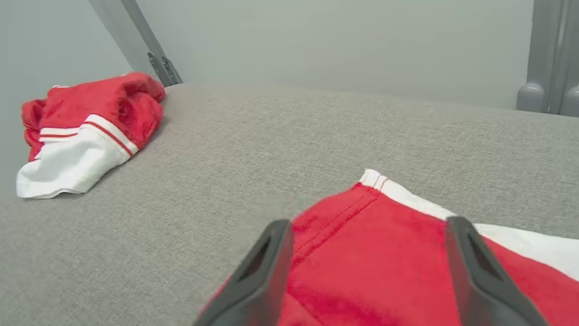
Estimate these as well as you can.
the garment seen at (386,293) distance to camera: 16.5 cm
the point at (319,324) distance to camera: 16.1 cm
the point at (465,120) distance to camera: 32.4 cm
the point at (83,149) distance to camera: 42.4 cm
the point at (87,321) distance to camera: 27.6 cm
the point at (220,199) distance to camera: 32.9 cm
